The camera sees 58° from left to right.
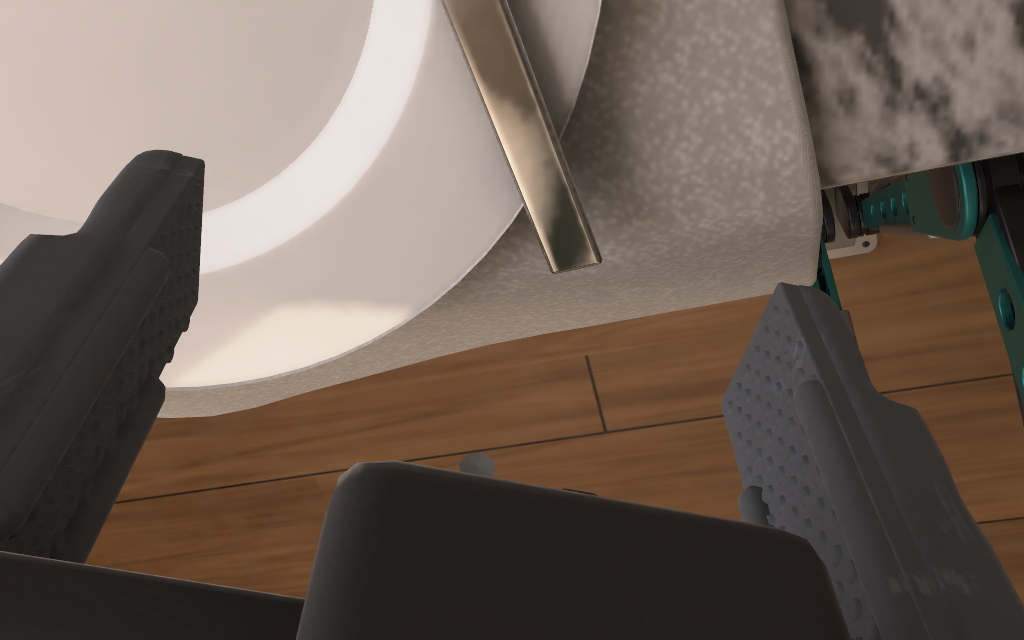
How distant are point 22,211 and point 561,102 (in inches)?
6.36

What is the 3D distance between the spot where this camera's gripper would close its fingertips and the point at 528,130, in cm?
8.3

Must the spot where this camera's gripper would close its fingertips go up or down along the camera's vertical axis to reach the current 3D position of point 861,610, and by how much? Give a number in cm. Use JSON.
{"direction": "down", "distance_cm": 4.0}

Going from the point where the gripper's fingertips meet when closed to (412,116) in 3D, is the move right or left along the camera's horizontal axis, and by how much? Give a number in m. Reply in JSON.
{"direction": "left", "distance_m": 0.021}

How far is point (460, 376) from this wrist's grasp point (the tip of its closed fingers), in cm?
111.6

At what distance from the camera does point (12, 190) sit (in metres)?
0.27

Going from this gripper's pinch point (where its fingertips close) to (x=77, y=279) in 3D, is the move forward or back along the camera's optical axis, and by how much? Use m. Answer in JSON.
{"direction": "back", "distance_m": 0.047}

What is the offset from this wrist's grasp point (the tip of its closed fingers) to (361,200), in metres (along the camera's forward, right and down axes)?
(0.096, -0.037, -0.028)

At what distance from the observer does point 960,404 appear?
1245mm

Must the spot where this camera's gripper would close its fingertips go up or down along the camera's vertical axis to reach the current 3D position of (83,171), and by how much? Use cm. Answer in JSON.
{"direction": "up", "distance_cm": 3.7}

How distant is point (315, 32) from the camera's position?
23.6 centimetres

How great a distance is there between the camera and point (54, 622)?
66mm

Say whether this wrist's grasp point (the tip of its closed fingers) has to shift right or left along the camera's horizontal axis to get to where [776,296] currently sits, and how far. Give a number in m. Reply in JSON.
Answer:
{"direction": "right", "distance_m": 0.049}

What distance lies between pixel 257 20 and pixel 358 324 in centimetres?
9.0

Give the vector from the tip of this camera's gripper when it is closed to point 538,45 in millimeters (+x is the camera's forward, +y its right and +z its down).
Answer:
(67, 11, -62)

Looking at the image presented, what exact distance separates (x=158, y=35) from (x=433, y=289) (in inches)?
3.87

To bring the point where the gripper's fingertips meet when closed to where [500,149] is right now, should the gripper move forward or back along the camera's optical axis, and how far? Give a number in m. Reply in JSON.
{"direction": "forward", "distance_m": 0.083}

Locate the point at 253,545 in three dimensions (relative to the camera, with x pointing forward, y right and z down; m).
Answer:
(1.498, -0.417, 0.364)

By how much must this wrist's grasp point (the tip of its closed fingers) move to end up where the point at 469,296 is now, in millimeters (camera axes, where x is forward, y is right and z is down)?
(138, -9, -3)

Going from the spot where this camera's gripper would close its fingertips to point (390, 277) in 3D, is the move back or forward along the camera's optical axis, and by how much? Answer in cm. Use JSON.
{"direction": "forward", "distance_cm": 10.8}
